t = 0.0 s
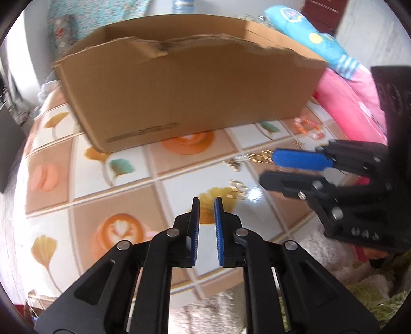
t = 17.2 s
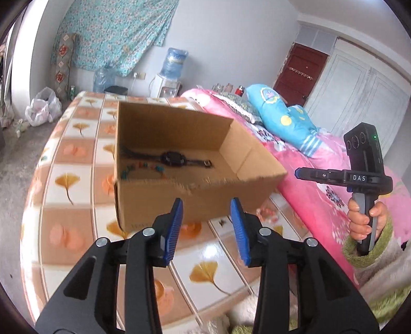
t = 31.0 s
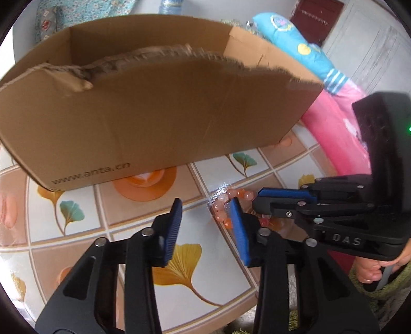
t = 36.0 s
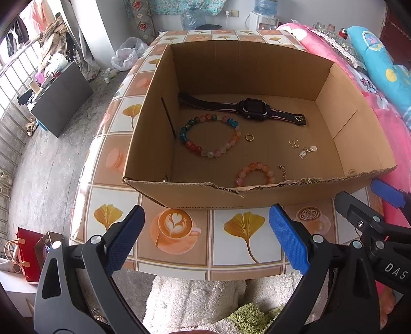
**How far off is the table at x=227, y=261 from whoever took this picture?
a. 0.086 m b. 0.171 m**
b.

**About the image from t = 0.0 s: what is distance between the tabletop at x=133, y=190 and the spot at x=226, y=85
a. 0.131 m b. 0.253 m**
a.

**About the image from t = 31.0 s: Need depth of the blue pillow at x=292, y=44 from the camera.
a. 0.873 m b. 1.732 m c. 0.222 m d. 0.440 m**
d.

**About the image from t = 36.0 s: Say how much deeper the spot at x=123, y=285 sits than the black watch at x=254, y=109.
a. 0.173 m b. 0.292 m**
b.

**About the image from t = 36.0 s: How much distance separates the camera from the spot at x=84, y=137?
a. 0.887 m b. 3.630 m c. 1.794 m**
a.

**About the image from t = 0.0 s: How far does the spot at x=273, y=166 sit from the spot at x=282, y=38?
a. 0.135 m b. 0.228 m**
b.

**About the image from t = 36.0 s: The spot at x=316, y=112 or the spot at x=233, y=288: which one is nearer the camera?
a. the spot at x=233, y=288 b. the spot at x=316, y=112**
a.

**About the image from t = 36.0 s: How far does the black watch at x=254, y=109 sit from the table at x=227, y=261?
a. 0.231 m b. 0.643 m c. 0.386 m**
a.

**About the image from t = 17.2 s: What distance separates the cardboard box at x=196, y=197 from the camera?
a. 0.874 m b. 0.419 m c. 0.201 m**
c.

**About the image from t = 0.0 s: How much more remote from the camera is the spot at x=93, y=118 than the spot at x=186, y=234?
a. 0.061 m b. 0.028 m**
b.

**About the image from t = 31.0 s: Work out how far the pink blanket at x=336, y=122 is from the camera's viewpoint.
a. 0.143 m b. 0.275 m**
b.

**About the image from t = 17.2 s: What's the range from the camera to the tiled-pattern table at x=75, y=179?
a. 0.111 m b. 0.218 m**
b.

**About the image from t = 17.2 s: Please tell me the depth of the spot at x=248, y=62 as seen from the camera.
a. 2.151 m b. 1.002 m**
a.

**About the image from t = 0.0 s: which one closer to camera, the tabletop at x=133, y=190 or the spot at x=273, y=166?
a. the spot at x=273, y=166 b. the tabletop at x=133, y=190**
b.

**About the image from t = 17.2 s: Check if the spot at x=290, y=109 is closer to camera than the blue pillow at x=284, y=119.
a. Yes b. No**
b.

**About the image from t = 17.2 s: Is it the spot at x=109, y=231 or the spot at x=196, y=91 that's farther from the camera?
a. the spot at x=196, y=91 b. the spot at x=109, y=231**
a.

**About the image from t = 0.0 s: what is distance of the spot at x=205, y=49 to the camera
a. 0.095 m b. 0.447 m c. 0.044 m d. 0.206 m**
a.

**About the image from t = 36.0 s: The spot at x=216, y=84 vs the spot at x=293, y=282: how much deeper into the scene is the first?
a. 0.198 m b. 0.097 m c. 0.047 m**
b.

